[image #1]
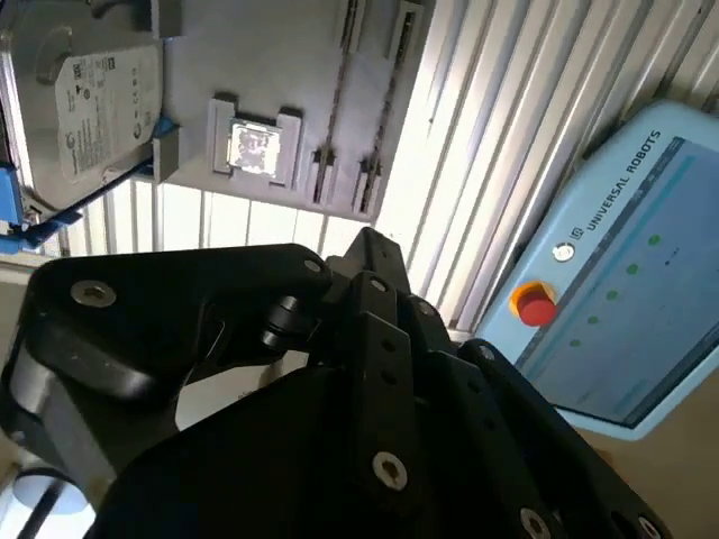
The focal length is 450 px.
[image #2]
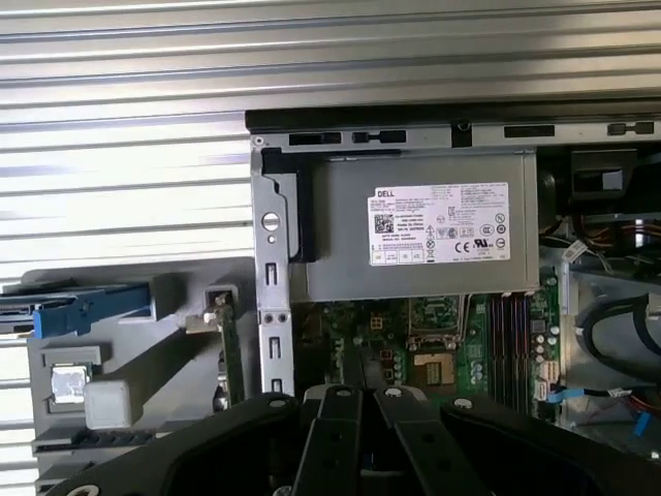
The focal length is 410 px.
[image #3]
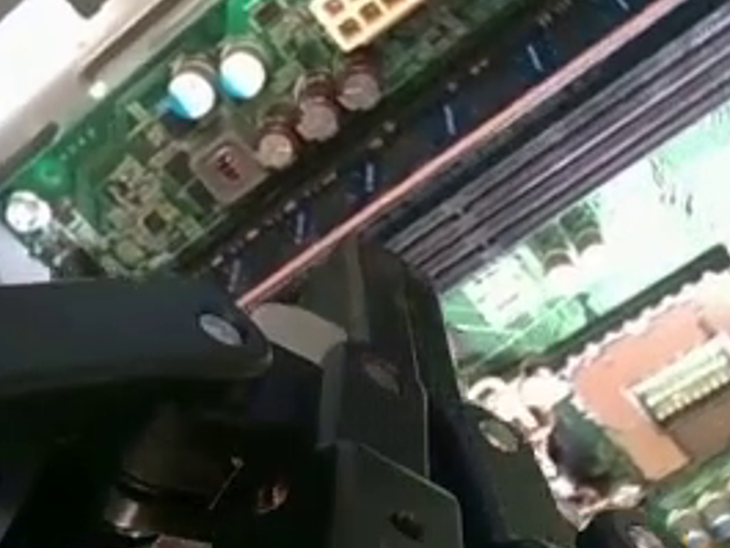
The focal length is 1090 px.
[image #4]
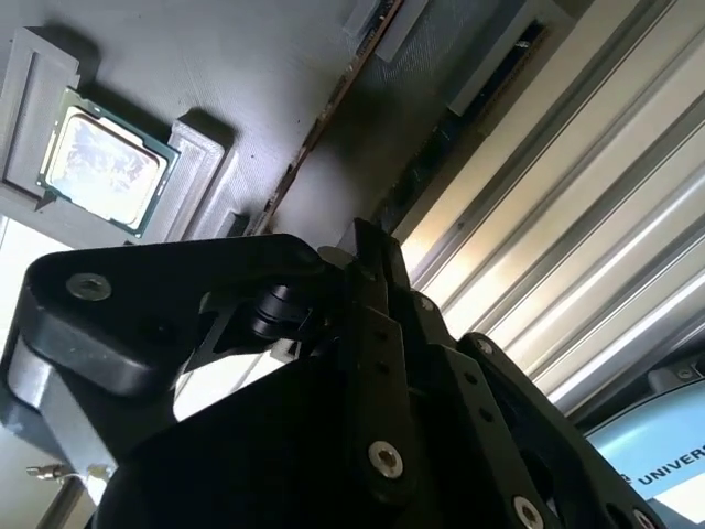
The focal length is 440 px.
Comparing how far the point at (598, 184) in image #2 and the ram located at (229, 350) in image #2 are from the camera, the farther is the ram located at (229, 350) in image #2.
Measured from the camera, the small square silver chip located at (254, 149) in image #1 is 12.7 inches away.
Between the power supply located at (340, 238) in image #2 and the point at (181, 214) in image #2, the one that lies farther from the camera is the point at (181, 214) in image #2.
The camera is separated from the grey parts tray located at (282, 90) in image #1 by 12.3 inches.
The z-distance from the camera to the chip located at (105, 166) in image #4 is 5.6 inches.
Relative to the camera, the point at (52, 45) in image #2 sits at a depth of 14.5 inches.
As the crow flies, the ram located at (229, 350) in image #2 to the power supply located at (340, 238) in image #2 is 5.6 inches.
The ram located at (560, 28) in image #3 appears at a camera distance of 6.8 inches.
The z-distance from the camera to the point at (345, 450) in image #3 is 3.9 inches.
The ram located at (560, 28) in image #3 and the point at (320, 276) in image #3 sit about 2.2 inches from each other.
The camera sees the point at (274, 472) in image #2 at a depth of 4.2 inches.
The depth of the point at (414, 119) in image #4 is 5.7 inches.
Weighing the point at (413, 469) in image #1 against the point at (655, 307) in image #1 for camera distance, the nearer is the point at (413, 469) in image #1.
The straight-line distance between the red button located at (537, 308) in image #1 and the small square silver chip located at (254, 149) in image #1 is 9.8 inches.
